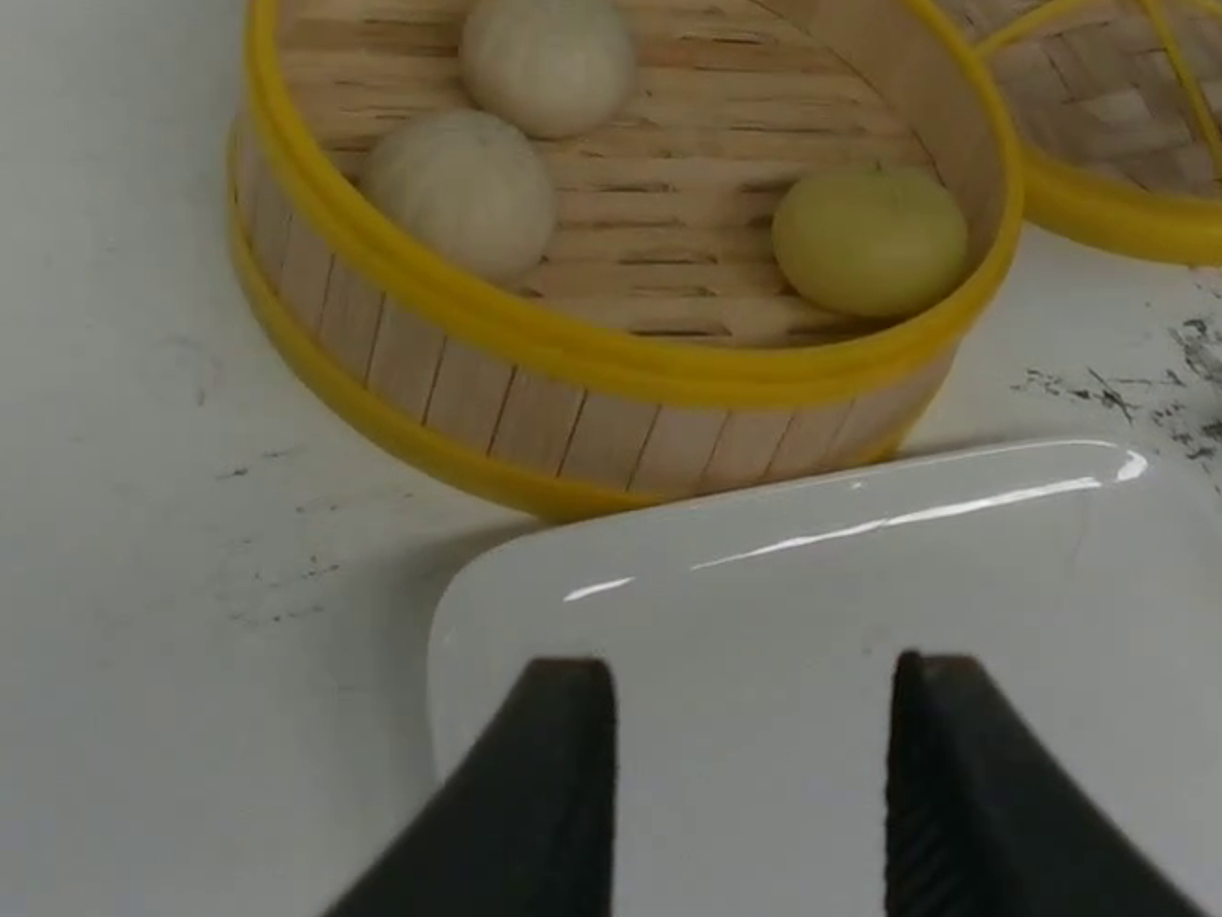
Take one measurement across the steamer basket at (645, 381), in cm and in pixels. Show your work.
True size ~ 21.3 cm
Opposite edges: (234, 132), (1014, 243)
Size in the image = sqrt((1014 - 234)**2 + (243 - 132)**2) = 788 px
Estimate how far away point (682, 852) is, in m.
0.385
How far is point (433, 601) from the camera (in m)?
0.416
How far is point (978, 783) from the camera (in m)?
0.094
